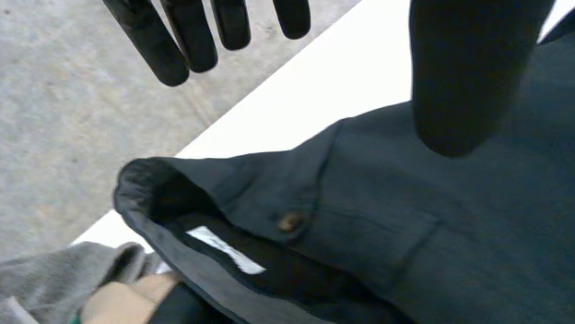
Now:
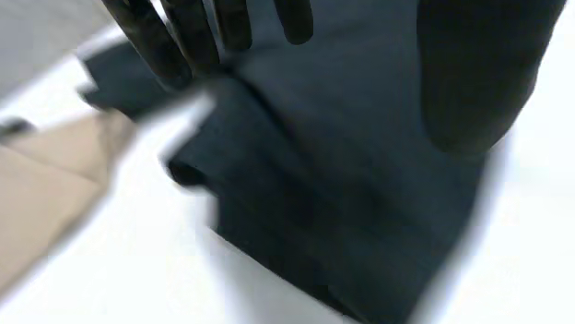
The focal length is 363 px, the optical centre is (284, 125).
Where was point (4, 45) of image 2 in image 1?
[105, 155]
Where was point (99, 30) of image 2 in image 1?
[192, 133]
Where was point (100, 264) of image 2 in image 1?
out of view
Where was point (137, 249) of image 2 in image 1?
out of view
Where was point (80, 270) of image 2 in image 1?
out of view
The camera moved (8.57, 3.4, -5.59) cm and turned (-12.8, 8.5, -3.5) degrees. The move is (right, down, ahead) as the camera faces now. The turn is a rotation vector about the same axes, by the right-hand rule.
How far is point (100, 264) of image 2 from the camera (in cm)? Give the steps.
In image 1: out of view, so can't triangulate
Depth ≈ 33.0 cm
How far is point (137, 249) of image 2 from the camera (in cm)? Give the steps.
In image 1: out of view, so can't triangulate
Depth ≈ 33.3 cm
